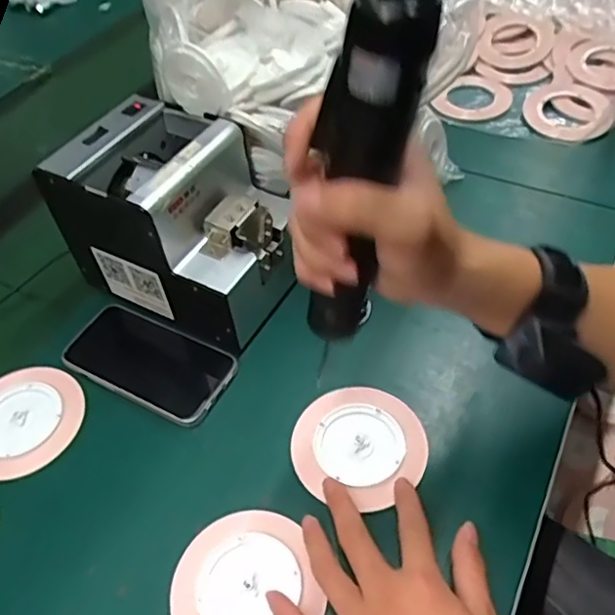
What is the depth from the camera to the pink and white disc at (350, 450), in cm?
44.8
